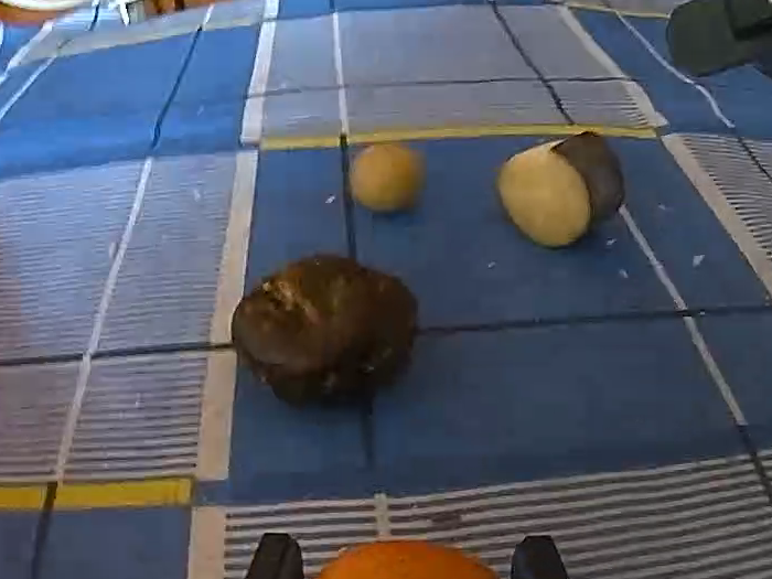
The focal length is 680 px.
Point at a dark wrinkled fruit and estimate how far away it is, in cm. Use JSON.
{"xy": [326, 331], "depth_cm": 15.4}
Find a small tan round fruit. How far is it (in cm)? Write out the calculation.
Location: (387, 172)
Endpoints: (350, 177), (425, 177)
Size in pixels = 425 - 350 = 75 px
True size ≈ 2.5 cm
Distance from the camera = focal length × true size / size in pixels = 680 × 2.5 / 75 = 22.7 cm
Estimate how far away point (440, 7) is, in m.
0.358
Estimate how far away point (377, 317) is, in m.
0.159
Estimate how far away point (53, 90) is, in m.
0.304
